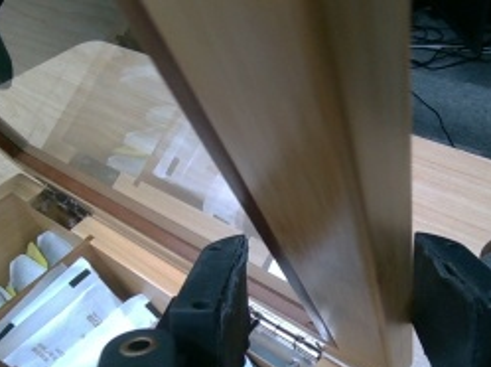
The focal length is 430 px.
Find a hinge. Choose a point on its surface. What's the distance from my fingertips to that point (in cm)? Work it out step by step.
Where the fingertips would meet: pixel (328, 269), depth ≈ 11.2 cm
Hinge: pixel (282, 346), depth ≈ 15.4 cm
Forward = object depth − fingertip depth = 15.4 − 11.2 = 4.2 cm
Right of the fingertips ≈ -1.3 cm
Down from the fingertips ≈ 3.1 cm
Straight-line distance = √(forward² + right² + down²) = √(4.2² + (-1.3)² + 3.1²) = 5.4 cm
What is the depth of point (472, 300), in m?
0.073
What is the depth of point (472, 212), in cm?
28.4
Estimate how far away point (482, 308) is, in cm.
7.0
